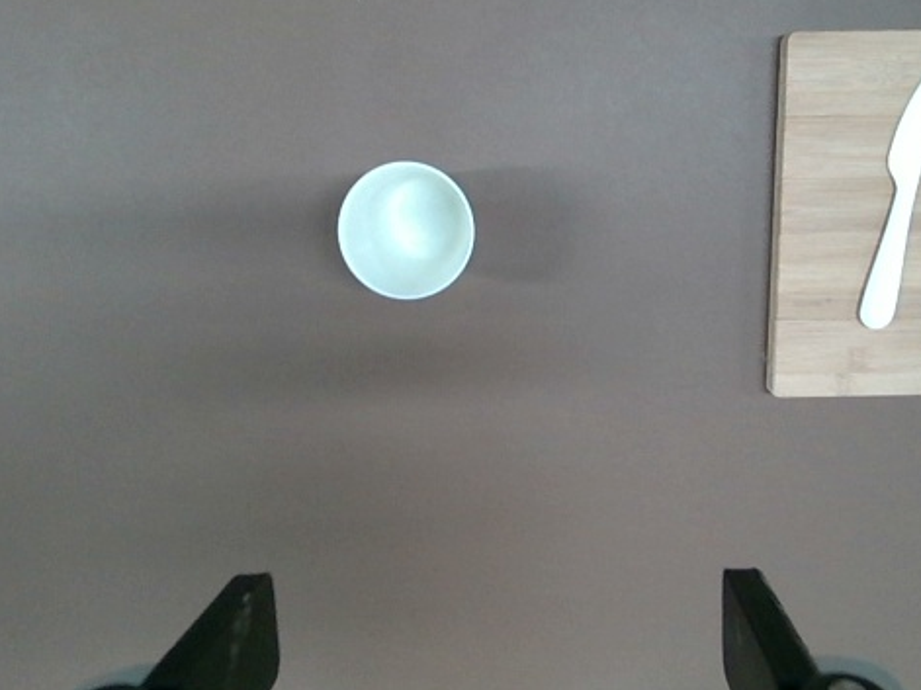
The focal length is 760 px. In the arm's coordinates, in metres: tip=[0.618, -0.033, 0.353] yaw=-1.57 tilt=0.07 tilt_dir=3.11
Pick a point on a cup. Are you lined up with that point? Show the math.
Cup: pixel (407, 219)
Spot straight below the gripper: (528, 296)
Offset right in the picture ~ -0.078 m
Offset up in the picture ~ 0.053 m
Picture right, in the arm's axes = (cos(yaw), sin(yaw)) = (cos(-1.57), sin(-1.57)) = (0.001, -1.000)
Picture up, in the arm's axes = (-sin(yaw), cos(yaw)) = (1.000, 0.001)
Move = offset right * picture right + offset up * picture up = -0.078 * (0.001, -1.000) + 0.053 * (1.000, 0.001) = (0.053, 0.078) m
Target = tip + move = (0.618, -0.033) + (0.053, 0.078) = (0.671, 0.045) m
Distance to move = sqrt(0.053**2 + 0.078**2) = 0.094 m
Lined up (within 0.02 m)? 0.094 >= 0.02, so no
